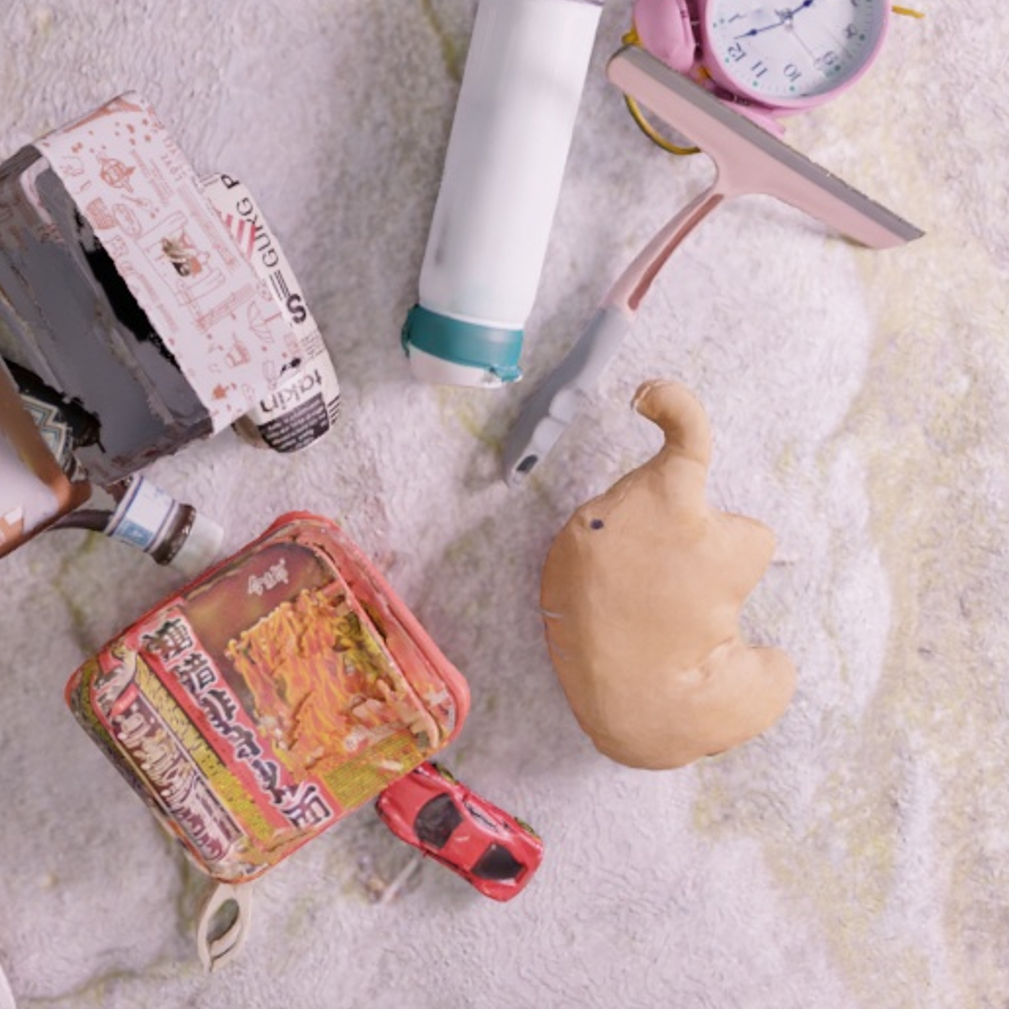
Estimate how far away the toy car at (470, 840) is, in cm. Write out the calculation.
Opposite edges: (390, 784), (530, 879)
True size ≈ 10.1 cm
Apparent size = √((530 − 390)² + (879 − 784)²) = 169 px
Focal length ≈ 1800 px
Depth = focal length × true size ÷ apparent size = 1800 × 10.1 ÷ 169 = 107.6 cm
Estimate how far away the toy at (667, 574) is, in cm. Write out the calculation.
Opposite edges: (640, 387), (696, 762)
True size ≈ 21.4 cm
Apparent size = √((696 − 640)² + (762 − 387)²) = 379 px
Depth = focal length × true size ÷ apparent size = 1800 × 21.4 ÷ 379 = 101.6 cm
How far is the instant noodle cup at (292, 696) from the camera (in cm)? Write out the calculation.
Opposite edges: (141, 799), (403, 601)
True size ≈ 18.7 cm
Apparent size = √((403 − 141)² + (799 − 601)²) = 328 px
Depth = focal length × true size ÷ apparent size = 1800 × 18.7 ÷ 328 = 102.6 cm
